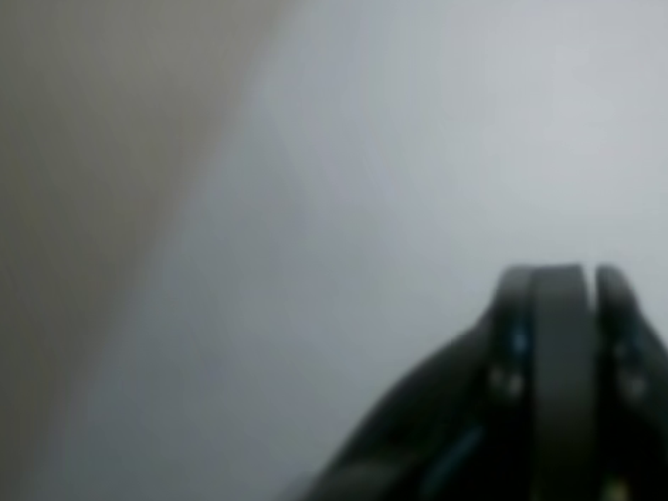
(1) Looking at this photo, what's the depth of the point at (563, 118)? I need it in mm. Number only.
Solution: 183
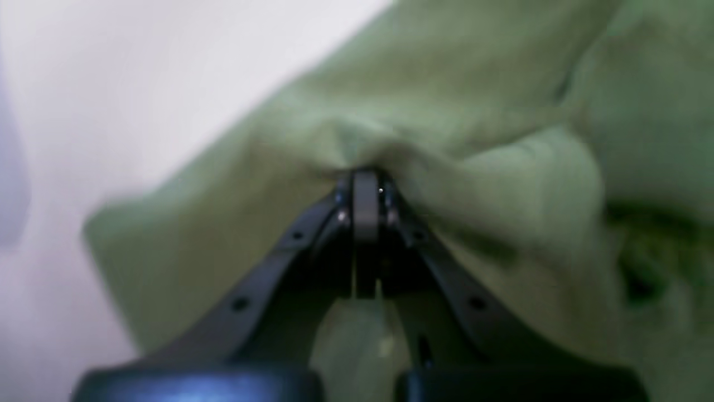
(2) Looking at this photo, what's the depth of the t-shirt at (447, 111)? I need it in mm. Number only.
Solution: 131
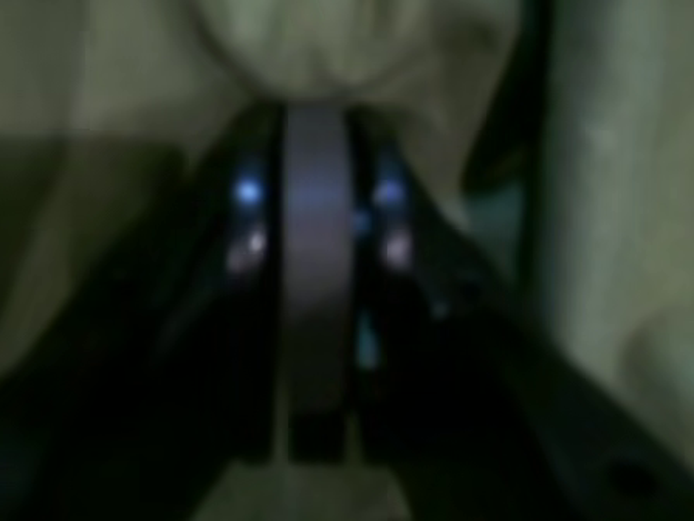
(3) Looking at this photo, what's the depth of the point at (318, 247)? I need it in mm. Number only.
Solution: 94
